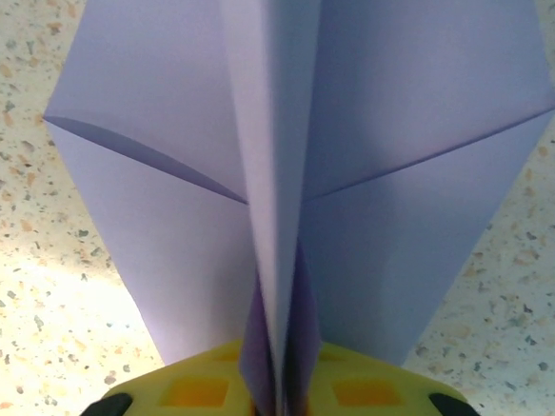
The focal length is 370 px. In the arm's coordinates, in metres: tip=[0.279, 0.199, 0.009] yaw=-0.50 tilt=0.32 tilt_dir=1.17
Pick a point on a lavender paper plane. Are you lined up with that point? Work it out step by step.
Lavender paper plane: pixel (247, 131)
Where the gripper would land: (278, 355)
Error right in the picture ~ -0.007 m
Error up in the picture ~ 0.054 m
Picture right, in the arm's axes = (cos(yaw), sin(yaw)) = (cos(-0.50), sin(-0.50)) = (0.878, -0.479)
Picture up, in the arm's axes = (-sin(yaw), cos(yaw)) = (0.479, 0.878)
Move = error right * picture right + error up * picture up = -0.007 * (0.878, -0.479) + 0.054 * (0.479, 0.878) = (0.020, 0.051) m
Target = tip + move = (0.279, 0.199) + (0.020, 0.051) = (0.299, 0.250) m
Distance to move = sqrt(0.020**2 + 0.051**2) = 0.055 m
Lined up (within 0.02 m)? 0.055 >= 0.02, so no
